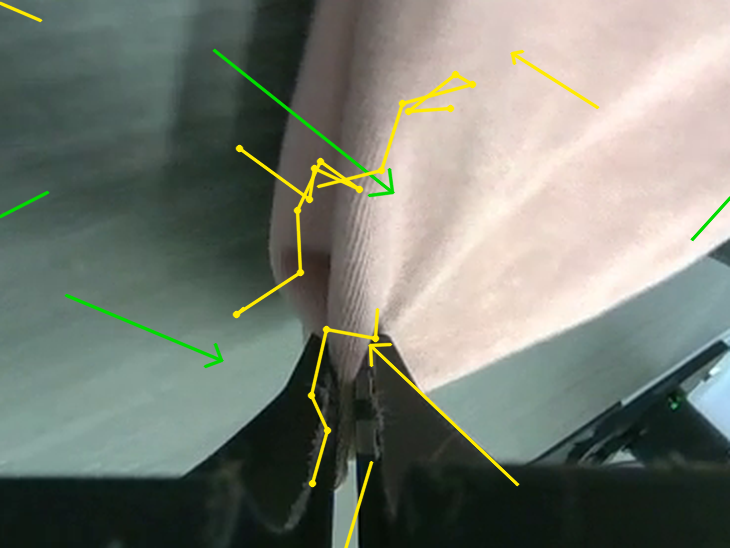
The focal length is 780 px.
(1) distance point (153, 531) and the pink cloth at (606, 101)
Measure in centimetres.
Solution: 15.1 cm
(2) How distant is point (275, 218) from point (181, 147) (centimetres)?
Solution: 2.5 cm
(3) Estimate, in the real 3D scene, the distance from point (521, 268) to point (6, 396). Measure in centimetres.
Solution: 11.1 cm
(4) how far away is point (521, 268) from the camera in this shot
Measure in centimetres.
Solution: 18.1 cm
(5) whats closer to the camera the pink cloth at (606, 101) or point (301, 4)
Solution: point (301, 4)
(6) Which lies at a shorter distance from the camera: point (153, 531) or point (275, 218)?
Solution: point (153, 531)
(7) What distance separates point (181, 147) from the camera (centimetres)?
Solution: 11.4 cm
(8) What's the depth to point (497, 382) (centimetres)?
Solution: 31.1 cm
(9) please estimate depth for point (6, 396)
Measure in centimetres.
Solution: 12.9 cm
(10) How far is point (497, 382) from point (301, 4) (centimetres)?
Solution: 22.7 cm
